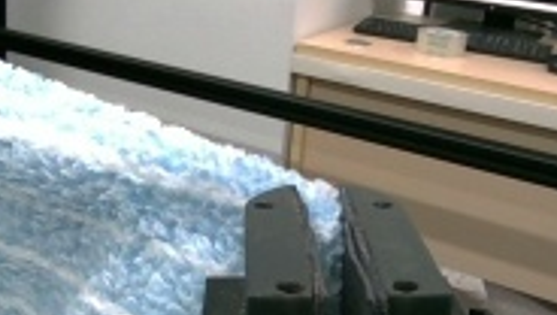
<question>What's the distance from my viewpoint to the spot at pixel 186,4?
[A] 1.5 m [B] 3.0 m [C] 6.1 m [D] 0.7 m</question>
<answer>A</answer>
<question>Depth-wise, how much farther is the spot at pixel 161,1 than the spot at pixel 364,116?
[A] 0.7 m [B] 0.5 m [C] 0.3 m</question>
<answer>B</answer>
<question>Distance of the spot at pixel 343,4 from the lens?
[A] 0.9 m [B] 5.0 m [C] 1.6 m [D] 2.8 m</question>
<answer>C</answer>
<question>Which is further into the scene, the spot at pixel 325,31 or the spot at pixel 452,86?
[A] the spot at pixel 325,31 [B] the spot at pixel 452,86</question>
<answer>A</answer>
<question>What distance separates the spot at pixel 428,98 from the camera?
[A] 0.3 m [B] 0.6 m [C] 1.3 m</question>
<answer>C</answer>
